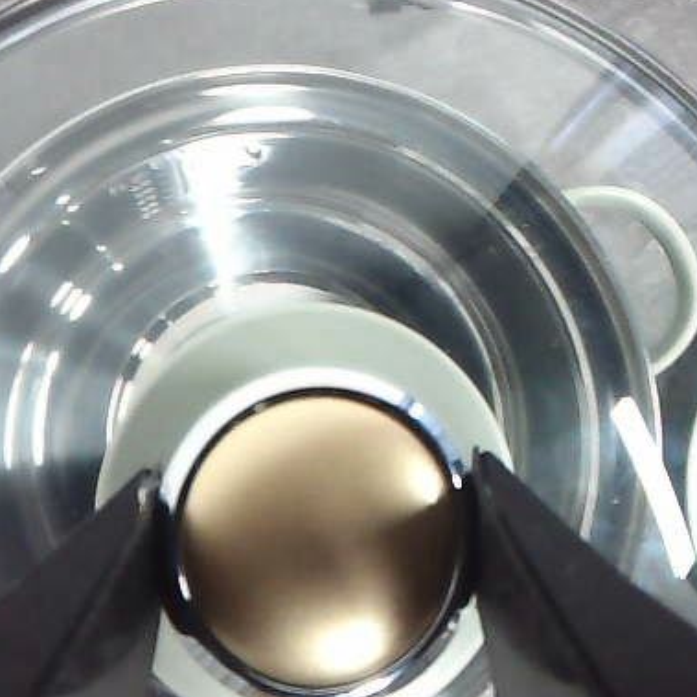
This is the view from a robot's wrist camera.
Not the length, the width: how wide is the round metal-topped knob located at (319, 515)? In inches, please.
1.5 inches

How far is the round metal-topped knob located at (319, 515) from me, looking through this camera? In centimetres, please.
11.5 centimetres

